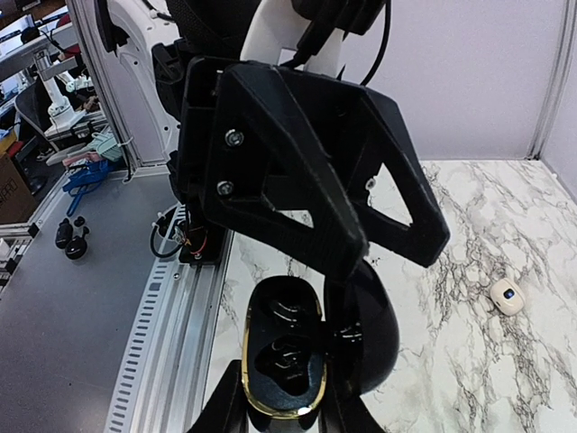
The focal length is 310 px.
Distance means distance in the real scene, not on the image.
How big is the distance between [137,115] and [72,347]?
1.630 ft

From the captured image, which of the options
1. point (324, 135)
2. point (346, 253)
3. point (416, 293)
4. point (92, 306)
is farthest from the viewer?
point (92, 306)

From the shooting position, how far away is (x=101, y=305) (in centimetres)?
42.2

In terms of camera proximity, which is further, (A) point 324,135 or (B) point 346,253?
(A) point 324,135

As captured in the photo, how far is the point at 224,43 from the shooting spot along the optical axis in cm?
16.8

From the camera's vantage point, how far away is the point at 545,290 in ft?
1.12

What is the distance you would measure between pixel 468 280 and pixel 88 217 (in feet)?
2.36

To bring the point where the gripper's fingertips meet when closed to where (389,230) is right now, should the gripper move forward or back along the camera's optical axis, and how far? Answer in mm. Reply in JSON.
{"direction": "forward", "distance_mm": 21}

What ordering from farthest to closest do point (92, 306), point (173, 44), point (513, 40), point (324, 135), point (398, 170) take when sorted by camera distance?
point (513, 40)
point (92, 306)
point (173, 44)
point (324, 135)
point (398, 170)

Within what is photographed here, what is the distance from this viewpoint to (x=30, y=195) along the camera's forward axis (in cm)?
207.0

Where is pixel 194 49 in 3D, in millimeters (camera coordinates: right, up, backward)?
(-57, 108, -180)

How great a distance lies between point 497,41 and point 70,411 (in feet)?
3.19

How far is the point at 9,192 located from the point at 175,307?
249.8 centimetres

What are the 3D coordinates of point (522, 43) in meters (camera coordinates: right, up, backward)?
(0.515, 0.363, -0.452)

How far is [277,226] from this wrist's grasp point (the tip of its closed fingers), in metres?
0.05

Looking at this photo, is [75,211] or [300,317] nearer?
[300,317]

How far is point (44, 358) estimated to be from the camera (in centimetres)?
35.1

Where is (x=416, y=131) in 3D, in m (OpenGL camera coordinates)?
(0.298, 0.183, -0.625)

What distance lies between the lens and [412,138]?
0.64 metres

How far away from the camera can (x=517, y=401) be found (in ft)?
0.80

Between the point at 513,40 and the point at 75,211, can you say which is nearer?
the point at 513,40

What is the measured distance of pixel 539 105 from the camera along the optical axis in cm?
53.5

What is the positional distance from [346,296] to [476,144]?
0.73m

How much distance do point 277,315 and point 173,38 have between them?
0.29 metres

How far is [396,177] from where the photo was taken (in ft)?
0.37

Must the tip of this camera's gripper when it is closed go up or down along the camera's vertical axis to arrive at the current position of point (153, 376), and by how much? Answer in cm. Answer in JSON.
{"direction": "down", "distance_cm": 15.4}

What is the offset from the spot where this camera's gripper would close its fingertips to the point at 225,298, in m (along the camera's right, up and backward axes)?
(-0.077, -0.064, -0.321)
